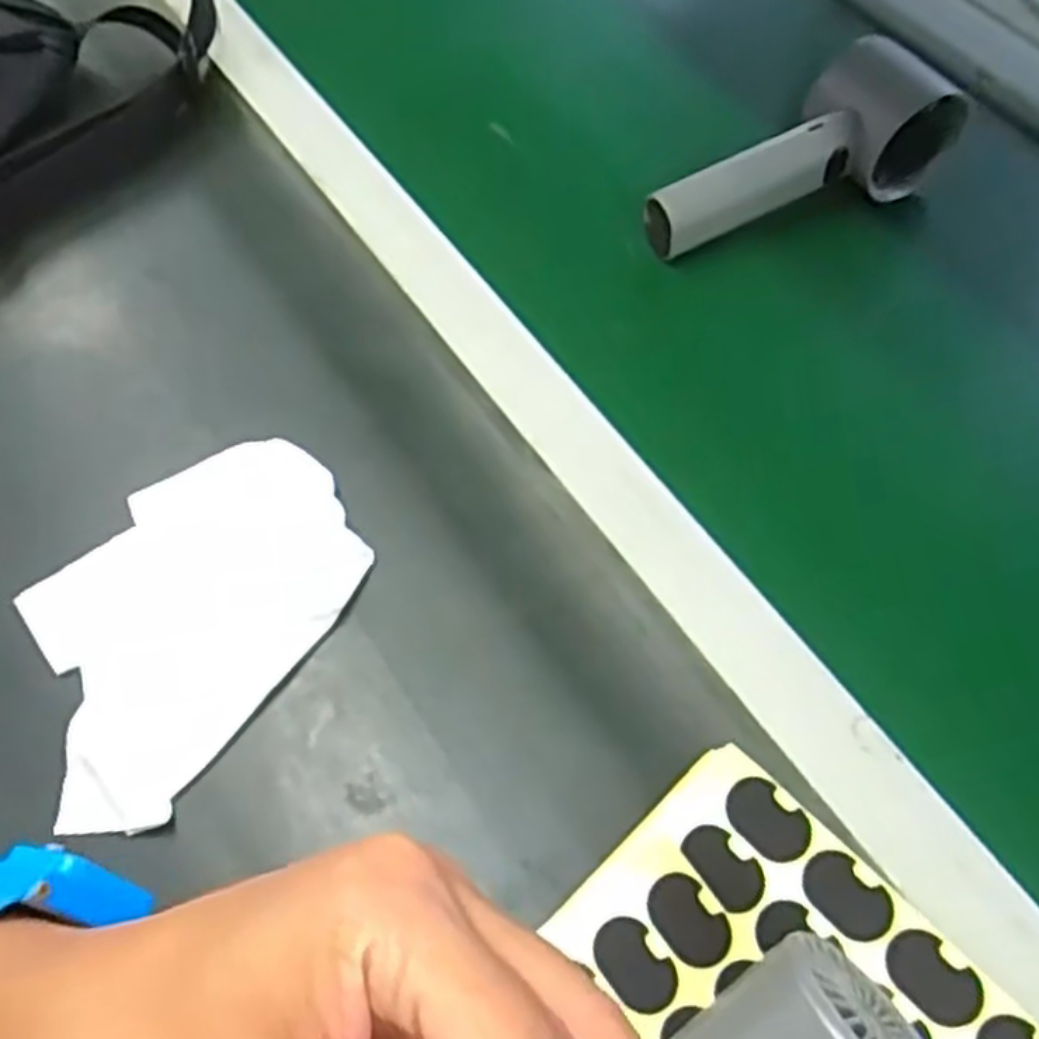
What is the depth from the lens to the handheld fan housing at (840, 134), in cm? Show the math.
Edge pixels: (665, 261), (927, 63)
Physical size across the view ≈ 15.7 cm
Apparent size = √((927 − 665)² + (261 − 63)²) = 328 px
Focal length ≈ 990 px
Depth = focal length × physical size / apparent size = 990 × 15.7 / 328 = 47.4 cm
